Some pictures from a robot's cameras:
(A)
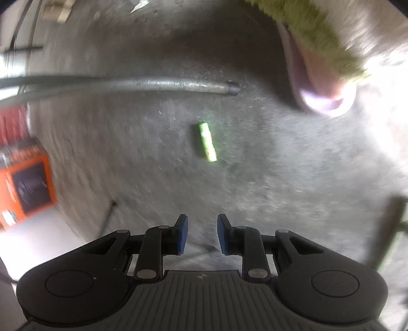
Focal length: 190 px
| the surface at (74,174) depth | 722 mm |
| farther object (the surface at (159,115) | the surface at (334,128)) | The surface at (159,115) |
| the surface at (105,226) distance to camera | 700 mm |
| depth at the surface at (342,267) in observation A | 49 mm |
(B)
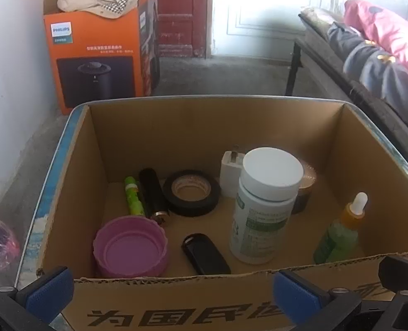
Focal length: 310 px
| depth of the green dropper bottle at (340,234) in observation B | 258 mm |
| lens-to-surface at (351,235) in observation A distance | 256 mm |
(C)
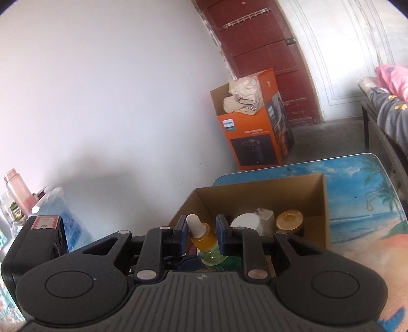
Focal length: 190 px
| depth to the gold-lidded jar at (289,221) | 328 mm |
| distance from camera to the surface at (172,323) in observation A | 36 mm |
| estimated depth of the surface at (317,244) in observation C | 293 mm |
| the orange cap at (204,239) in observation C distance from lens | 128 mm |
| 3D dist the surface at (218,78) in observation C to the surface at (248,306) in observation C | 1854 mm |
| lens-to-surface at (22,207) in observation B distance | 899 mm |
